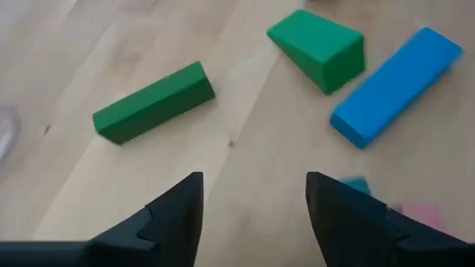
If fog creeps into the image from the bottom edge, which of the blue block seen at [367, 112] or the green block seen at [323, 45] is swallowed first?
Answer: the blue block
Which way should the blue block seen at [367, 112] slide to get closer to the centre of the photo, left or right?
Answer: left
Between saying the blue block seen at [367, 112] is on the photo's right and saying it is on the photo's left, which is the mistake, the first or the second?
Answer: the second
